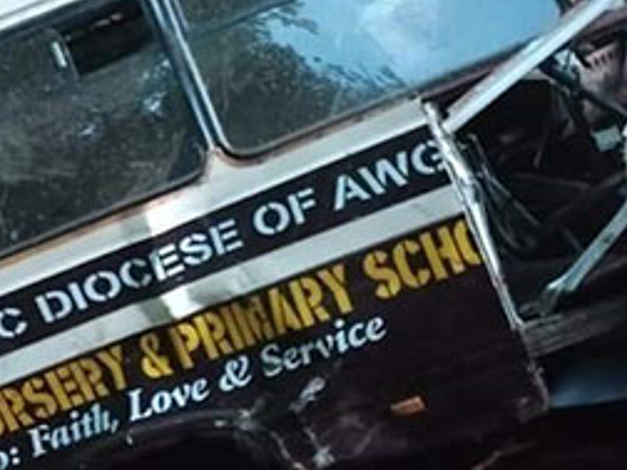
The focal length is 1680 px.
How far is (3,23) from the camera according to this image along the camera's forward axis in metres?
4.74

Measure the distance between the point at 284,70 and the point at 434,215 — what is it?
589mm

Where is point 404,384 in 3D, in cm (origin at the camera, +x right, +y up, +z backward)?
(25, -41, -467)

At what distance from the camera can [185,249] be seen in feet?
15.1

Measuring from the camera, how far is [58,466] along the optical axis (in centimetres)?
472

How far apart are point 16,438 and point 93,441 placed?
217mm

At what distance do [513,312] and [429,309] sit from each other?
23 centimetres

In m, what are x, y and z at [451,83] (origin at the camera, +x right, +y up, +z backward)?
(0.37, 0.41, -4.57)

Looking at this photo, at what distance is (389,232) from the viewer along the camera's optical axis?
4.53 meters

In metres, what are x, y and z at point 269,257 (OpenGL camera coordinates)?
(-0.12, -0.06, -4.58)

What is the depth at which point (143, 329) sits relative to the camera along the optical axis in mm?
4626

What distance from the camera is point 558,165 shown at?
16.9 ft

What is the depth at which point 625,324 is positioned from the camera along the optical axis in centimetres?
473

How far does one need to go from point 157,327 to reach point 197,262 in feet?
0.70

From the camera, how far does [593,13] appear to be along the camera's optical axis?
452 cm

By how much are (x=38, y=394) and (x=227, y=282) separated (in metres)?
0.62

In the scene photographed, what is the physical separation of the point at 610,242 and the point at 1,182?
1684 millimetres

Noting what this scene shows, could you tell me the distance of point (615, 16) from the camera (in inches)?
178
